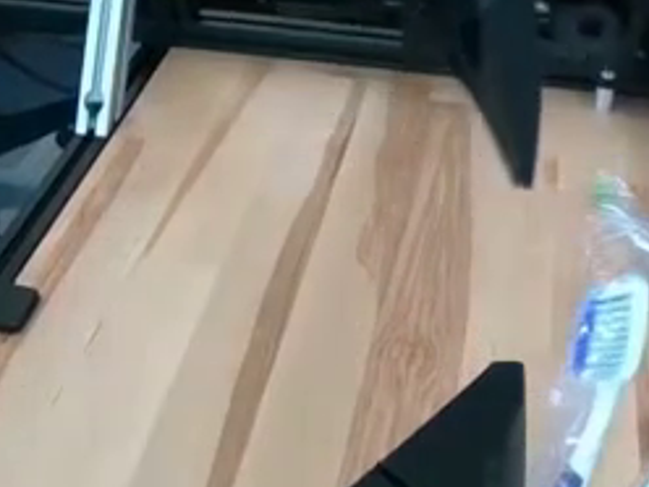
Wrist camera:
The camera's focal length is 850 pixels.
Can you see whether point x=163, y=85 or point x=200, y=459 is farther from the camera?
point x=163, y=85
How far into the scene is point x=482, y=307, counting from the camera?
0.442 metres
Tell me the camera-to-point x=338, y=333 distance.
0.436 metres
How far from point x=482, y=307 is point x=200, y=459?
0.157 metres
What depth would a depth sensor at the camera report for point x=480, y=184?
0.513 metres
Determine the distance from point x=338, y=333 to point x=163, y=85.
0.248 metres
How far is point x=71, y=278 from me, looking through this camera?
0.476 metres
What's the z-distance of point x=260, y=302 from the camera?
0.455 metres
